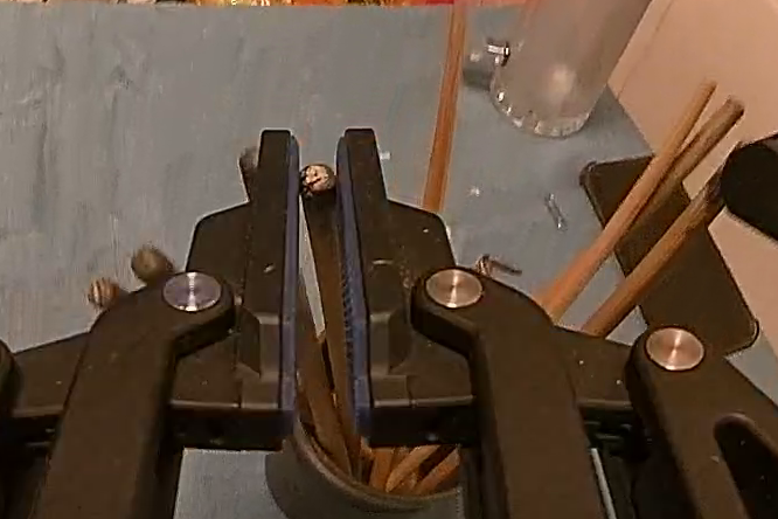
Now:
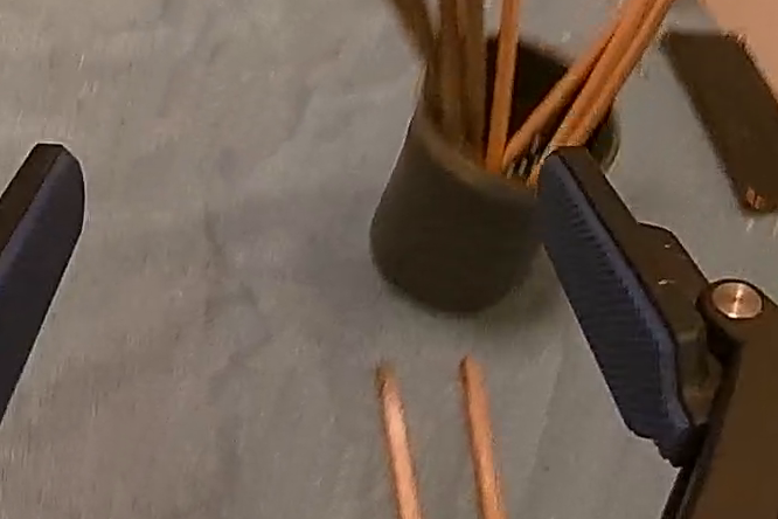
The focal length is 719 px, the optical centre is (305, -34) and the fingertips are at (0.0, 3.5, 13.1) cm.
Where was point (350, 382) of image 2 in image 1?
out of view
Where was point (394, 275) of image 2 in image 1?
[292, 515]
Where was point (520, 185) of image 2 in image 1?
[402, 493]
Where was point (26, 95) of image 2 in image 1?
out of view
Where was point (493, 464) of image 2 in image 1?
out of view
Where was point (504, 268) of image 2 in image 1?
[401, 512]
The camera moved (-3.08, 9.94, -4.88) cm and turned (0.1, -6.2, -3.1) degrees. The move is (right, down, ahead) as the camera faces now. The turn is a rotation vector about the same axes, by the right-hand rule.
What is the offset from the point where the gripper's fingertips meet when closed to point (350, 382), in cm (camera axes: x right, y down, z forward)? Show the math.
In image 1: out of view, so can't triangulate
Depth ≈ 25.0 cm
Right of the camera ≈ 1.8 cm
Down from the camera ≈ 16.4 cm
From the fingertips = (right, down, depth) - fingertips = (1.8, 16.4, 25.0) - (0.0, 3.5, 13.1) = (1.8, 12.9, 11.9) cm
Between the fingers? no
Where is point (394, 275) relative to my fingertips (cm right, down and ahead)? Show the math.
In image 1: (292, 515)
Lens distortion: too large to triangulate
Depth ≈ 28.7 cm
Right of the camera ≈ 3.8 cm
Down from the camera ≈ 13.3 cm
From the fingertips = (right, down, depth) - fingertips = (3.8, 13.3, 28.7) - (0.0, 3.5, 13.1) = (3.8, 9.8, 15.6) cm
Between the fingers? no
